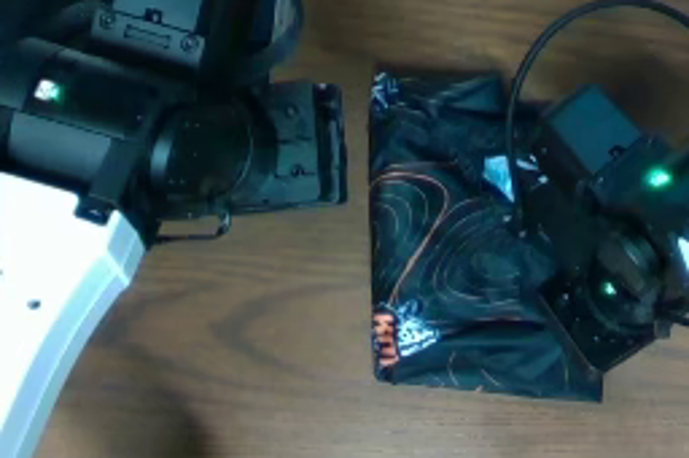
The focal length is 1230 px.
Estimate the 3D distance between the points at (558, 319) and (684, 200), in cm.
18.4
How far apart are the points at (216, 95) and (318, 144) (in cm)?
6.7
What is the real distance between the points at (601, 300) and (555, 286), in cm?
3.4
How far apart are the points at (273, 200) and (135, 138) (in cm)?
18.1
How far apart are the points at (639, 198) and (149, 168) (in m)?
0.253
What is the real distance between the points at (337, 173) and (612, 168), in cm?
15.0
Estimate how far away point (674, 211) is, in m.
0.596
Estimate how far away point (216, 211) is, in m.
0.650
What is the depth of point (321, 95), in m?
0.642
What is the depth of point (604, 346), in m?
0.754
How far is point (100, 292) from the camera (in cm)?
46.9
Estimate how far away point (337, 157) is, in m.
0.652
